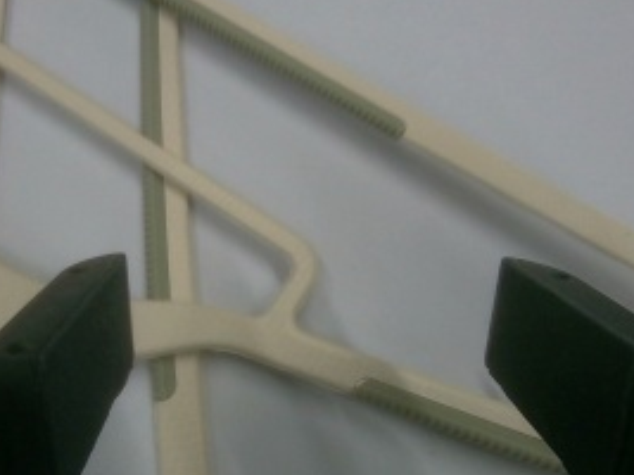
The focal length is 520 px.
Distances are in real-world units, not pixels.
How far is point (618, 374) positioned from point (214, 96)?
13.8cm

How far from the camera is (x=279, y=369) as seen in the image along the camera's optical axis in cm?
13.7

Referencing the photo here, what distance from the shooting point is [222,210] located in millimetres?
153

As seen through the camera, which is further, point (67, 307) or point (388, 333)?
point (388, 333)

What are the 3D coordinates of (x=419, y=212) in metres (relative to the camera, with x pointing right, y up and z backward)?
(0.032, 0.008, -0.169)

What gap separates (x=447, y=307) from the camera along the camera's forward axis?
0.517 feet

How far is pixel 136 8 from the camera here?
6.98 inches

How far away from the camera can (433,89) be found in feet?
0.632

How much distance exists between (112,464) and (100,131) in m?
0.096

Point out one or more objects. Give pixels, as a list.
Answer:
- hanger bar (229, 328)

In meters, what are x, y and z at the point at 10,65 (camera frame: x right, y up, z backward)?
(-0.097, 0.055, -0.156)

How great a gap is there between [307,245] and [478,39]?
116 millimetres

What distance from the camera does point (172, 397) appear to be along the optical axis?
12.7cm

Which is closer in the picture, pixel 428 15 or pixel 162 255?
pixel 162 255

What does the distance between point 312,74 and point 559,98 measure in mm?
95

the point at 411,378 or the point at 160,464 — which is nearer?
the point at 160,464

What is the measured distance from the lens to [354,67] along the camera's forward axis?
0.617ft

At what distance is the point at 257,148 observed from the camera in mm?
165
